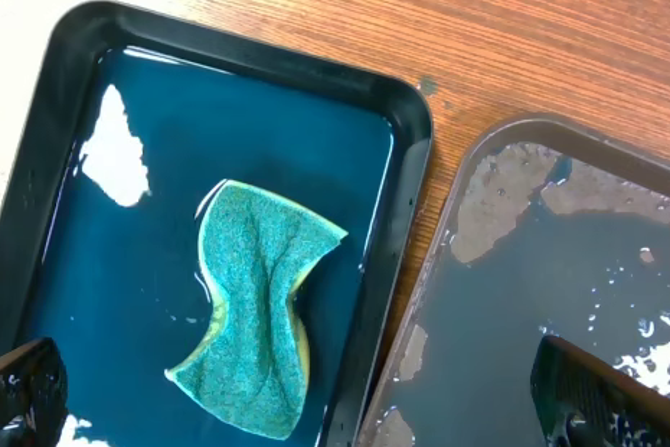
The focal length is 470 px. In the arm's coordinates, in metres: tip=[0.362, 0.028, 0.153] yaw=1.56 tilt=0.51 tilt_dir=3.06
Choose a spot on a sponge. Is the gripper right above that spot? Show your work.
Sponge: at (257, 303)
Spot straight below the gripper: (288, 280)
Offset right in the image ≈ -0.015 m
Offset up in the image ≈ -0.010 m
Image right, in the arm's axes = (cos(yaw), sin(yaw)) = (cos(1.56), sin(1.56)) = (0.011, 1.000)
Image up, in the arm's axes = (-sin(yaw), cos(yaw)) = (-1.000, 0.011)
Move = offset right · image right + offset up · image up = -0.015 · (0.011, 1.000) + (-0.010) · (-1.000, 0.011) = (0.010, -0.015) m
New position = tip + move = (0.362, 0.028) + (0.010, -0.015) = (0.372, 0.013) m
Distance to move = √(0.010² + (-0.015)²) = 0.018 m
Lined up (within 0.02 m)? 0.018 < 0.02, so yes
